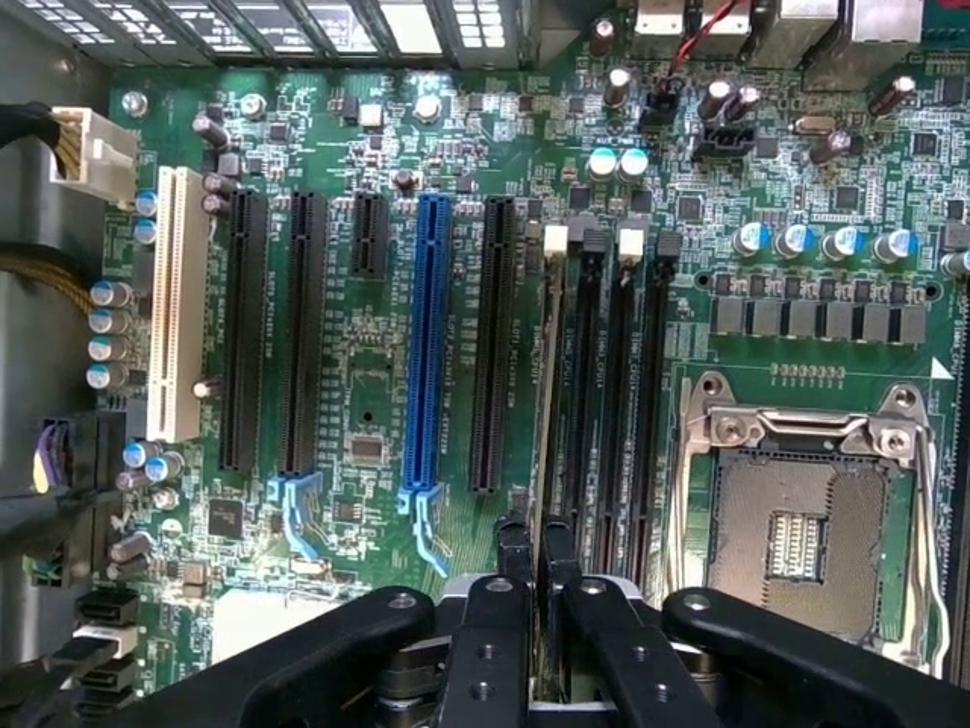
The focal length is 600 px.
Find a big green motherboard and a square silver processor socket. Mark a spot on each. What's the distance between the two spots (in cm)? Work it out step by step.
Big green motherboard: pixel (364, 379), depth ≈ 19.4 cm
Square silver processor socket: pixel (804, 531), depth ≈ 17.9 cm
Gap in the image plane ≈ 14.3 cm
Depth gap = 19.4 - 17.9 = 1.5 cm
Straight-line distance = √(gap in the image plane² + depth gap²) = √(14.3² + 1.5²) = 14.4 cm
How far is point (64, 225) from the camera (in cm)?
19.4
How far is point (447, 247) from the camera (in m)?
0.19
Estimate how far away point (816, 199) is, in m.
0.18
